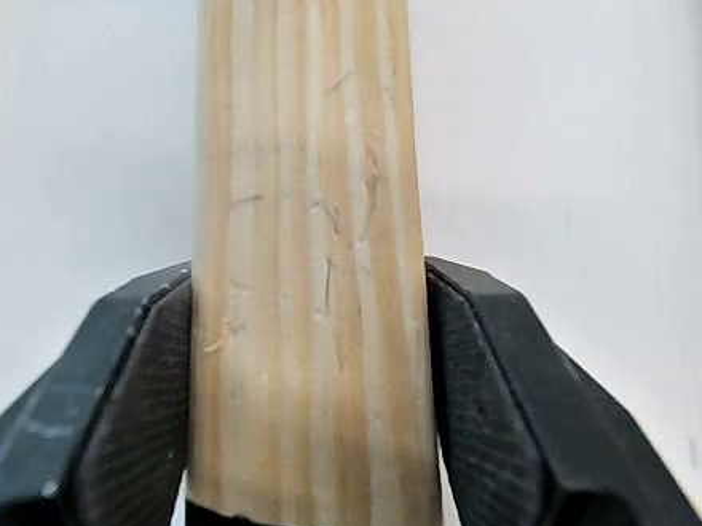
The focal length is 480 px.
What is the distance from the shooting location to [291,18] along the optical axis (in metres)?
0.090

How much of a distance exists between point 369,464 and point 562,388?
31 mm

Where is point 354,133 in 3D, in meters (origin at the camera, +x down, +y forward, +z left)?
(-0.024, 0.088, -0.001)

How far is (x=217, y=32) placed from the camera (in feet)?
0.301

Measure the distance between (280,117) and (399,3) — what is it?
33 millimetres

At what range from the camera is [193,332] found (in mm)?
80

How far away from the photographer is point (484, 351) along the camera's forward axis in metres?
0.065

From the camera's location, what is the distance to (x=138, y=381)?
62mm

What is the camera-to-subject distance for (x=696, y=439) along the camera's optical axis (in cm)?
10.6

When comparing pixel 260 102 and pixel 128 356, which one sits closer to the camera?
pixel 128 356

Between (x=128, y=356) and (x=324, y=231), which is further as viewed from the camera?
(x=324, y=231)

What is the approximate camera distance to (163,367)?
0.069 meters

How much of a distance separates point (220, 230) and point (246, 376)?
0.026 meters

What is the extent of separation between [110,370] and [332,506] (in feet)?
0.130

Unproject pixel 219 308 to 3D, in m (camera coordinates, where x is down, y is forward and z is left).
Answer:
(0.008, 0.080, 0.022)

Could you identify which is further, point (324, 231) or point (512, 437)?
point (324, 231)

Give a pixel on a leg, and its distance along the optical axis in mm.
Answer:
[311, 144], 87 mm

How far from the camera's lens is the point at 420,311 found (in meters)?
0.081
